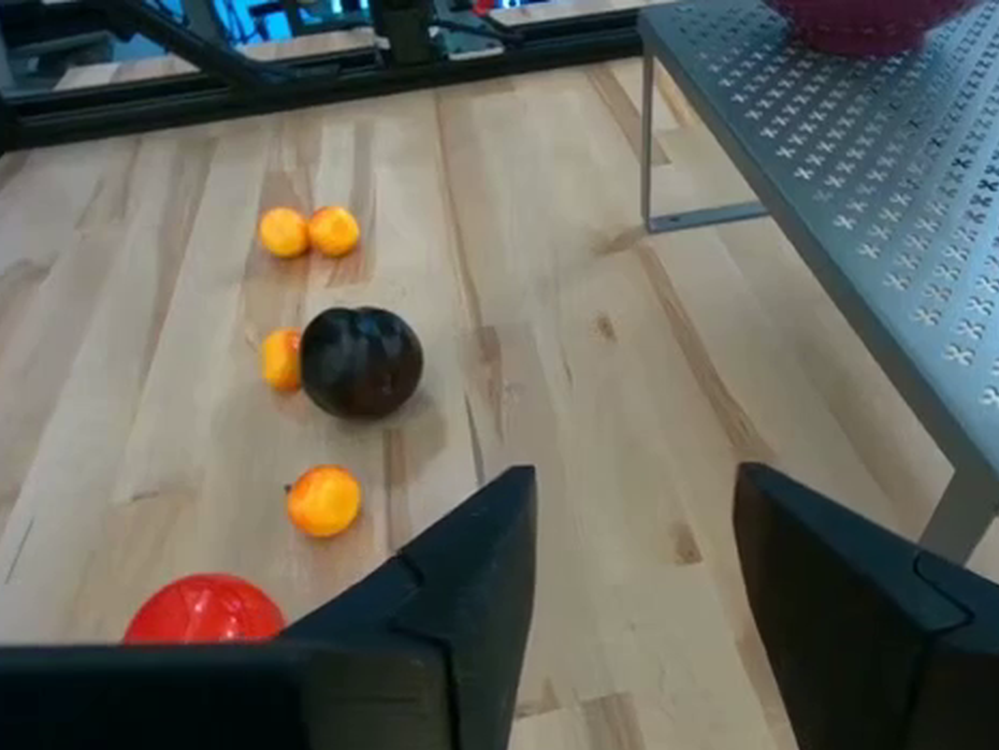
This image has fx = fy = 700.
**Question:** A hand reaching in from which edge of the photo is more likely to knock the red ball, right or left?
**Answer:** Left

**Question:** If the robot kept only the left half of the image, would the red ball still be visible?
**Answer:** Yes

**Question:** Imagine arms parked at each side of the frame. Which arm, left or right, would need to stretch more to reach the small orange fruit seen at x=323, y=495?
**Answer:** Right

